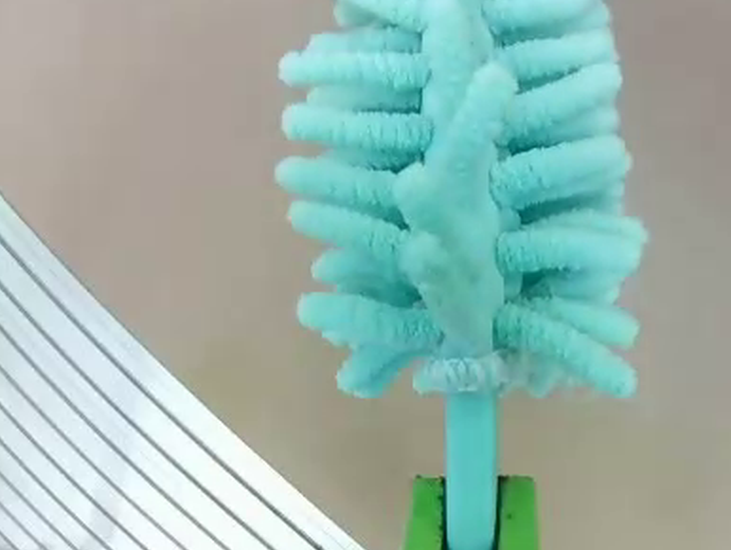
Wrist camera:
Operator: How far from the camera would you say point <292, 270> is?
Robot: 33.6 centimetres
Operator: Say the depth of point <665, 205>.
Robot: 30.6 centimetres
Operator: Out of point <692, 513> and point <574, 139>, which one is the farther away?
Robot: point <692, 513>
